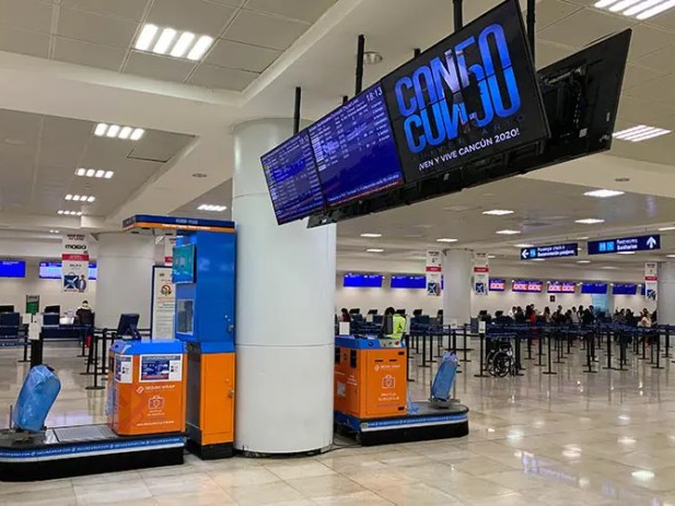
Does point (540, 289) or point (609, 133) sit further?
point (540, 289)

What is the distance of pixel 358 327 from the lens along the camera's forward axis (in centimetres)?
1688

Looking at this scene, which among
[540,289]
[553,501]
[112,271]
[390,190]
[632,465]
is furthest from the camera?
[540,289]

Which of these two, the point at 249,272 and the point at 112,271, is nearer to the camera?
the point at 249,272

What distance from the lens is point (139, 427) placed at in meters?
5.89

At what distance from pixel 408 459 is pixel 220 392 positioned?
1.95 metres

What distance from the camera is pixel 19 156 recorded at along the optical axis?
366 inches

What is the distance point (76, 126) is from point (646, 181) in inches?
318

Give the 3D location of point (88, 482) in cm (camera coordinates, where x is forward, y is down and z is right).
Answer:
(539, 190, -207)

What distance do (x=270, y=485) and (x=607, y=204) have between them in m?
10.0

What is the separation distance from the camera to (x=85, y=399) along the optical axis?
32.4 feet

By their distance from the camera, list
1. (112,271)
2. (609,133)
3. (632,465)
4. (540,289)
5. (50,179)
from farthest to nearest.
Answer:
(540,289) > (112,271) > (50,179) > (632,465) > (609,133)

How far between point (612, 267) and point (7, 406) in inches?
1204

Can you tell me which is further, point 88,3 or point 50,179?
point 50,179

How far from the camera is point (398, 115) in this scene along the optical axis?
385 centimetres

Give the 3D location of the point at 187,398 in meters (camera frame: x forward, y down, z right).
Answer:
(6.61, 1.48, -1.52)

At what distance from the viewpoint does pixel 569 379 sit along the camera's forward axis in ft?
44.8

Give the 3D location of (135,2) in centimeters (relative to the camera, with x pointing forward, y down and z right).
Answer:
(445, -171, -138)

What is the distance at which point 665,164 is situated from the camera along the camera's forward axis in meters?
9.26

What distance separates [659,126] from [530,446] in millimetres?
3859

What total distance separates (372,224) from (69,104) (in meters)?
11.4

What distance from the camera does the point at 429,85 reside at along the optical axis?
3517 millimetres

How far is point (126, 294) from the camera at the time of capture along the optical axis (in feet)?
60.5
